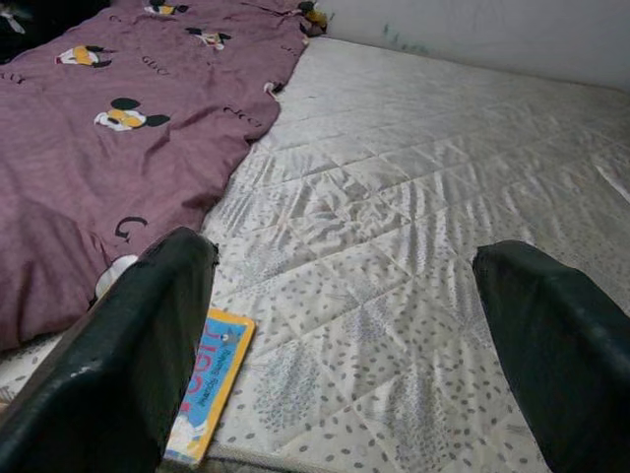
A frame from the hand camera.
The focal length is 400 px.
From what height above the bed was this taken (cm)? 41.9 centimetres
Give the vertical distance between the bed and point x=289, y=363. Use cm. 0.0 centimetres
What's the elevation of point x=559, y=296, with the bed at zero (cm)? 37.0 centimetres
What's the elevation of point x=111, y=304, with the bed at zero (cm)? 36.5 centimetres
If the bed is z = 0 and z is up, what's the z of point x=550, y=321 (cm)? 36.5 centimetres
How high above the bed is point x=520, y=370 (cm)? 34.8 centimetres
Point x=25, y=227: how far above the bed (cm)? 8.9 centimetres
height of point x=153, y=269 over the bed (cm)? 36.3 centimetres
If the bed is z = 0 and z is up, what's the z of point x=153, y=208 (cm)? 2.5 centimetres
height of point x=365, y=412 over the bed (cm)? 0.0 centimetres
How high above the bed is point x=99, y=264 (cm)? 2.8 centimetres
